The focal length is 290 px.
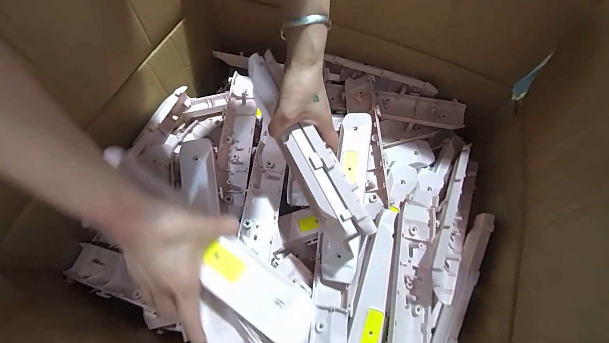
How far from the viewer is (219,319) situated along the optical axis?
0.30 m

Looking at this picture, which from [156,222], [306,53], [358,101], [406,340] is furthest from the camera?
[358,101]

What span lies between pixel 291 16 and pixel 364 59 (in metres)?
0.32

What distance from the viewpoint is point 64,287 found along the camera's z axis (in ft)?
1.33

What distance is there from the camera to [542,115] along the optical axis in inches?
15.49

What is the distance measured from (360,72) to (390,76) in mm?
64

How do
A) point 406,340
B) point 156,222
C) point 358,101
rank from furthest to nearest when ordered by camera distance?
point 358,101 > point 406,340 > point 156,222

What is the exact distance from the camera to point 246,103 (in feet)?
1.73

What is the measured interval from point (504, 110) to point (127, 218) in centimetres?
53.7

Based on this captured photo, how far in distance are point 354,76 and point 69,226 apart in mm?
531

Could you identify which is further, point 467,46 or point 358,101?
point 358,101

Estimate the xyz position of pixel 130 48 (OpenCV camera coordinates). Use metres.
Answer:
(-0.252, -0.178, 0.415)

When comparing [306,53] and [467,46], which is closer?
[306,53]

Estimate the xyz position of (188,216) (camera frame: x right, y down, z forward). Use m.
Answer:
(-0.100, 0.038, 0.247)

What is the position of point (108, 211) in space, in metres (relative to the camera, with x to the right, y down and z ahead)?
(-0.147, 0.030, 0.215)

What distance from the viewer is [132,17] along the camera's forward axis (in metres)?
0.40

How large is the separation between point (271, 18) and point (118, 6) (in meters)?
0.27

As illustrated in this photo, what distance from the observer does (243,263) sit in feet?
0.90

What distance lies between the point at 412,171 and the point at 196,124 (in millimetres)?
397

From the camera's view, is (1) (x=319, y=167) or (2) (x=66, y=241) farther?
(2) (x=66, y=241)

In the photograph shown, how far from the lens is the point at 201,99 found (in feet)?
1.89

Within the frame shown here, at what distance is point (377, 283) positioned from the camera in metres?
0.41

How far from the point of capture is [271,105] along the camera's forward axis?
370 mm
